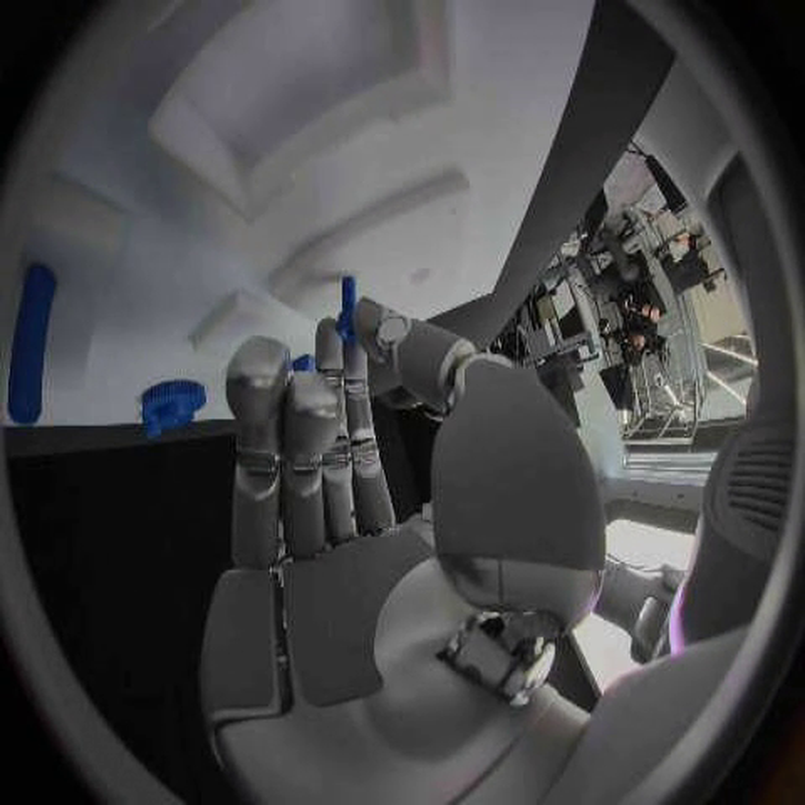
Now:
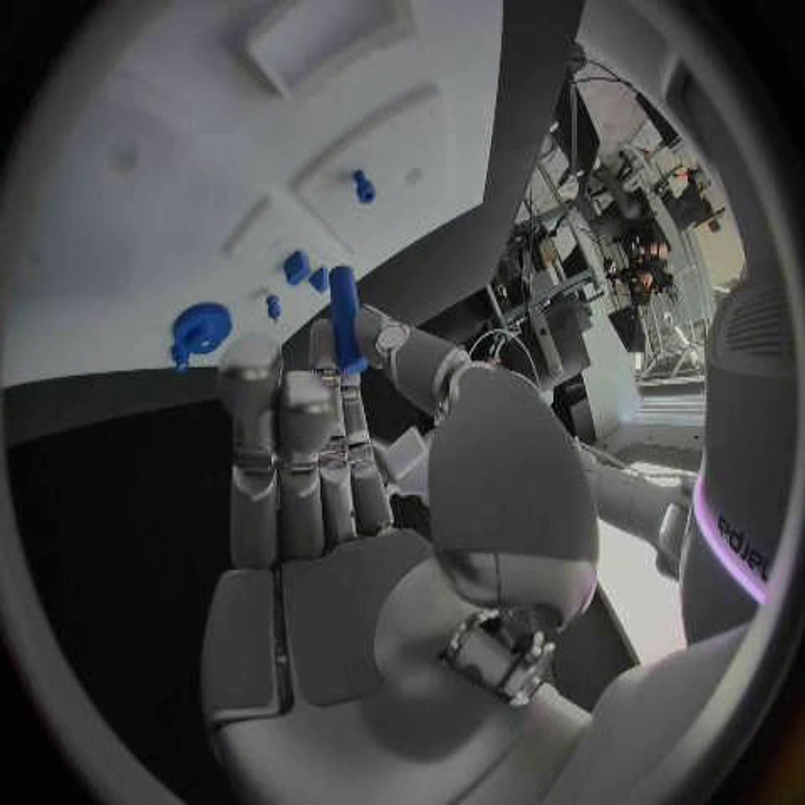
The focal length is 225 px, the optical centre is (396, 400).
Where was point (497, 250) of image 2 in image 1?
[500, 322]
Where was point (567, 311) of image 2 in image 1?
[561, 371]
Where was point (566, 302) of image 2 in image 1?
[560, 362]
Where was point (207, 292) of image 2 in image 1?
[177, 369]
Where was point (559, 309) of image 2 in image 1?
[553, 369]
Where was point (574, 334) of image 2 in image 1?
[565, 393]
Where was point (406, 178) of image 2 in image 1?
[411, 275]
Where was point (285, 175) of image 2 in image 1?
[257, 272]
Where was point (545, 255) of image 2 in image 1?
[543, 313]
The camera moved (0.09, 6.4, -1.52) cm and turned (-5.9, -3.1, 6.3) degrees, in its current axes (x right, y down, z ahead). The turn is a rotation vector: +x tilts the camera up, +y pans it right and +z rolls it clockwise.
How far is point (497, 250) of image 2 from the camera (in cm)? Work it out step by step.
Match in image 1: (500, 322)
Lens distortion: too large to triangulate
Depth by eye ≈ 39.0 cm
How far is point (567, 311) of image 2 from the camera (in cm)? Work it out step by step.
Match in image 1: (561, 371)
Lens distortion: too large to triangulate
Depth by eye ≈ 108.5 cm
